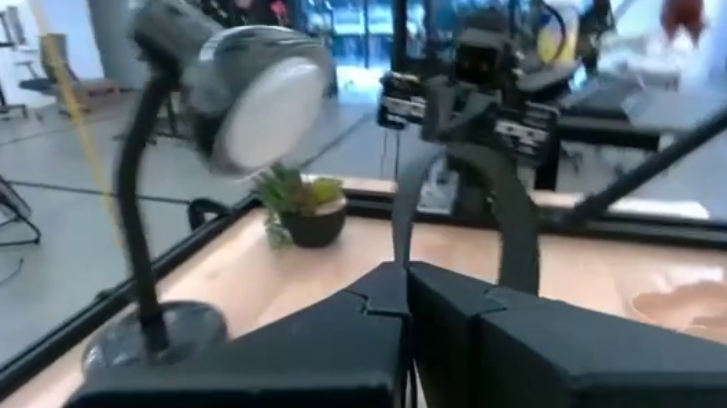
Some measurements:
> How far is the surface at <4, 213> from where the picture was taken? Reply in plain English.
It's 2.764m away.
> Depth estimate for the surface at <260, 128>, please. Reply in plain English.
Around 0.323m.
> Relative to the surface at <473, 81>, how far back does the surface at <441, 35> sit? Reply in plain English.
0.701m, approximately.
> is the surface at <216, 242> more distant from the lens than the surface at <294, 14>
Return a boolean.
False
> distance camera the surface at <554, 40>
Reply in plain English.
The surface at <554, 40> sits about 1.325m away.
